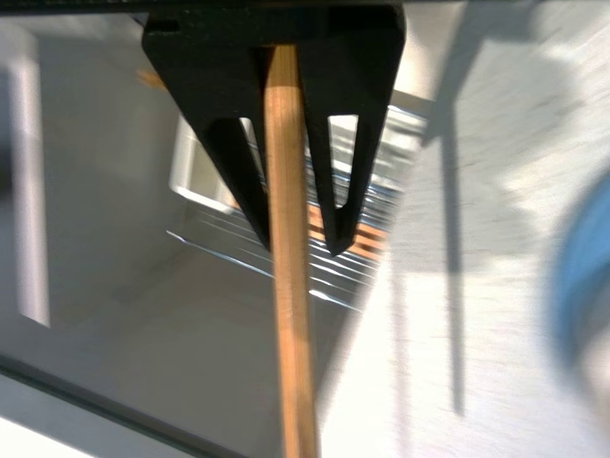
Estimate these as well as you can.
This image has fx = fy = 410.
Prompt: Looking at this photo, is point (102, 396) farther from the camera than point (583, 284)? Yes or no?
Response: yes

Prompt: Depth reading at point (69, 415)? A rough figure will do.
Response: about 44 cm

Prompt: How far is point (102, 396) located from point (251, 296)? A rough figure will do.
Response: about 27 cm

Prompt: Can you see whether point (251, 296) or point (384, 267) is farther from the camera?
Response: point (251, 296)

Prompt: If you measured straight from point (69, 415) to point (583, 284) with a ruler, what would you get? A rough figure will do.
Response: about 48 cm

